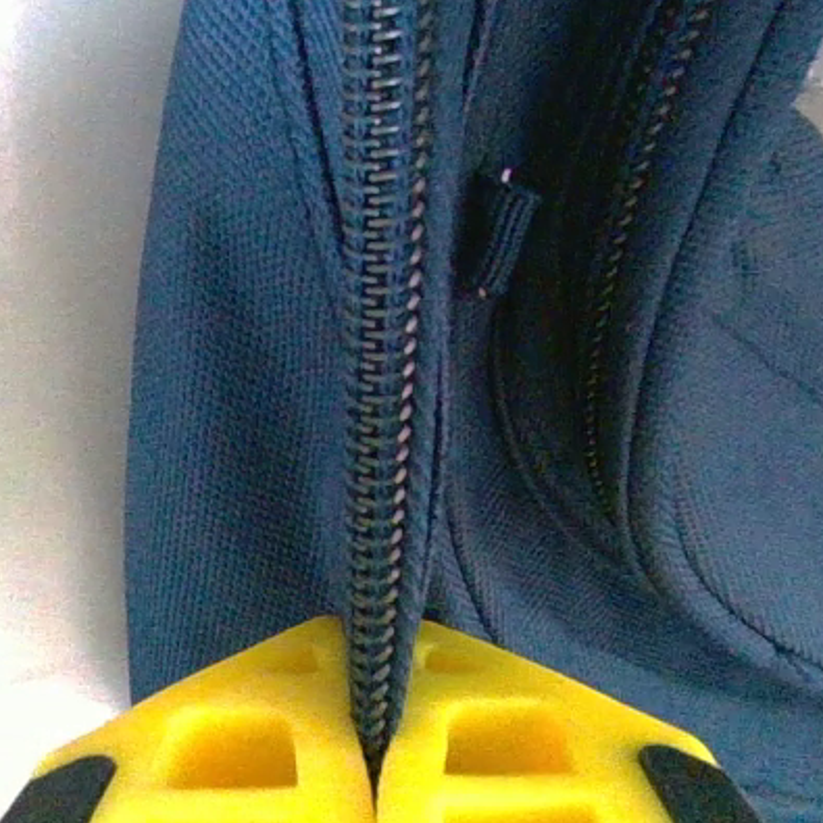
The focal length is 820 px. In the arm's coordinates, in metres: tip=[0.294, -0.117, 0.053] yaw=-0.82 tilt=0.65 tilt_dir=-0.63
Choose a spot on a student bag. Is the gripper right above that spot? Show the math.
Student bag: pixel (694, 484)
Going straight down, the gripper lands at: (326, 619)
Error right in the picture: about 0.053 m
Error up in the picture: about 0.007 m
Picture right, in the arm's axes = (cos(yaw), sin(yaw)) = (cos(-0.82), sin(-0.82)) = (0.682, -0.731)
Picture up, in the arm's axes = (-sin(yaw), cos(yaw)) = (0.731, 0.682)
Move = error right * picture right + error up * picture up = 0.053 * (0.682, -0.731) + 0.007 * (0.731, 0.682) = (0.041, -0.034) m
Target = tip + move = (0.294, -0.117) + (0.041, -0.034) = (0.335, -0.151) m
Distance to move = sqrt(0.041^2 + (-0.034)^2) = 0.053 m
Lined up (within 0.02 m)? 0.053 >= 0.02, so no
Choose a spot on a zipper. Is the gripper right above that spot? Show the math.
Zipper: pixel (384, 278)
Going straight down, the gripper lands at: (326, 619)
Error right in the picture: about -0.007 m, after correcting for the viewing angle (in raw pixels, the point is right of the landing spot)
Error up in the picture: about 0.048 m
Picture right, in the arm's axes = (cos(yaw), sin(yaw)) = (cos(-0.82), sin(-0.82)) = (0.682, -0.731)
Picture up, in the arm's axes = (-sin(yaw), cos(yaw)) = (0.731, 0.682)
Move = error right * picture right + error up * picture up = -0.007 * (0.682, -0.731) + 0.048 * (0.731, 0.682) = (0.030, 0.038) m
Target = tip + move = (0.294, -0.117) + (0.030, 0.038) = (0.324, -0.079) m
Distance to move = sqrt(0.030^2 + 0.038^2) = 0.048 m
Lined up (within 0.02 m)? 0.048 >= 0.02, so no
